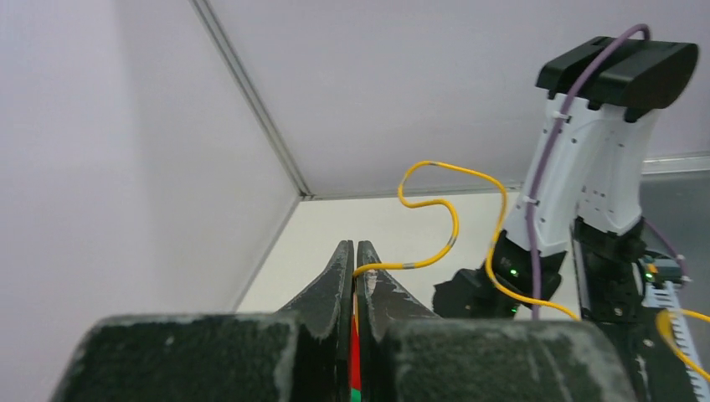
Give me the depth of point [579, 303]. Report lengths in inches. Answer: 23.7 inches
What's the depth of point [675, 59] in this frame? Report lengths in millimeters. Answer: 345 millimeters
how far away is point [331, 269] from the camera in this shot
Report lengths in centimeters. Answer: 10.8 centimeters
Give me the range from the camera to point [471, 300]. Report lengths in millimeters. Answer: 414 millimeters
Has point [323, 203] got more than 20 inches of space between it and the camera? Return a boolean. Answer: true
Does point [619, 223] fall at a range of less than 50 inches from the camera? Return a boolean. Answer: true
